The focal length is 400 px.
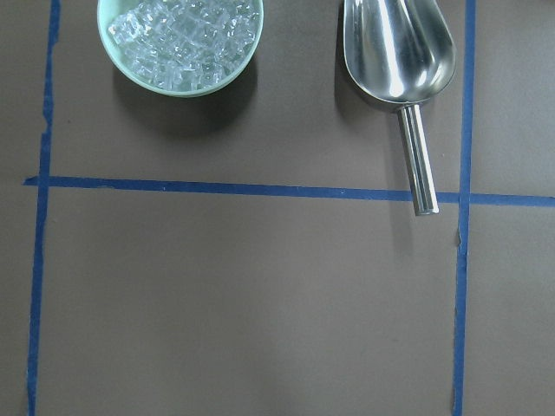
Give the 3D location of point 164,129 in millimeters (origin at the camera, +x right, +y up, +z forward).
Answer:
(-108, 73, 380)

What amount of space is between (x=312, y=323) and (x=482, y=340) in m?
0.165

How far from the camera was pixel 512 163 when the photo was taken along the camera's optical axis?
390 millimetres

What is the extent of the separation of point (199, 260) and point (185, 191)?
0.067 metres

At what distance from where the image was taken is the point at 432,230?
0.386 meters

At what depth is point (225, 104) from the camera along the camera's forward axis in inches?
15.07

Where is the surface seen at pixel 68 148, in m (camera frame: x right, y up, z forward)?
(-0.198, 0.055, 0.377)

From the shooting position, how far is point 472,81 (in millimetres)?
391

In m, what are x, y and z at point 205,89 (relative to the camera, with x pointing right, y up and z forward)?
(-0.060, 0.095, 0.326)

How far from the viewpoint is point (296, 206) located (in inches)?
15.08

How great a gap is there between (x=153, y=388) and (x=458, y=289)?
304 mm

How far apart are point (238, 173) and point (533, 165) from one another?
28.7 cm

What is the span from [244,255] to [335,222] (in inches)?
3.64

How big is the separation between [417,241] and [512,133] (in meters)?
0.142

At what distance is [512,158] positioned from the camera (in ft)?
1.280

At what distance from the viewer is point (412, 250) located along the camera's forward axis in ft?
1.265

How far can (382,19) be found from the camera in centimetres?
36.6

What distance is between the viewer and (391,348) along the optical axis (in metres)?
0.383
